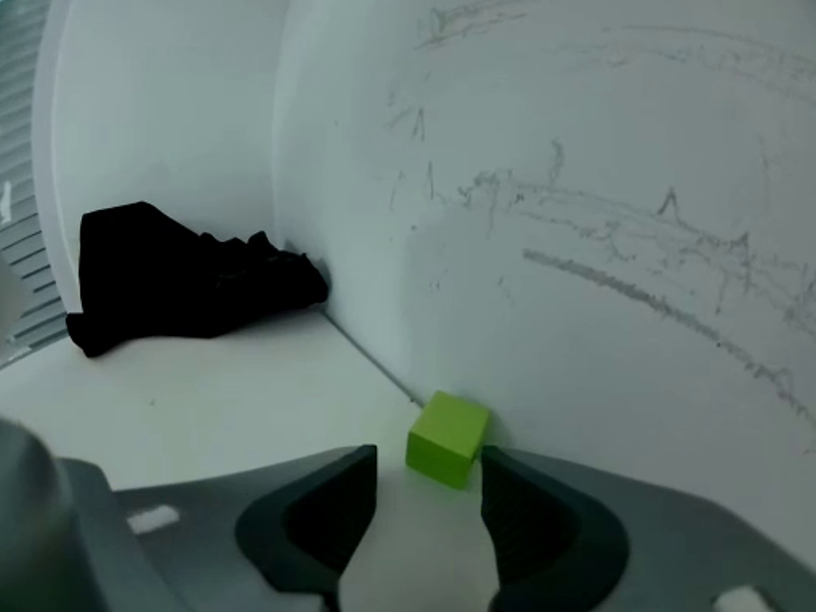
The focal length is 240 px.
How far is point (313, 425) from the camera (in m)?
0.125
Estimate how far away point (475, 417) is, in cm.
10.5
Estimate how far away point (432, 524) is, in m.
0.085
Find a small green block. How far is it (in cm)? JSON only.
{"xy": [448, 438], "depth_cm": 9.4}
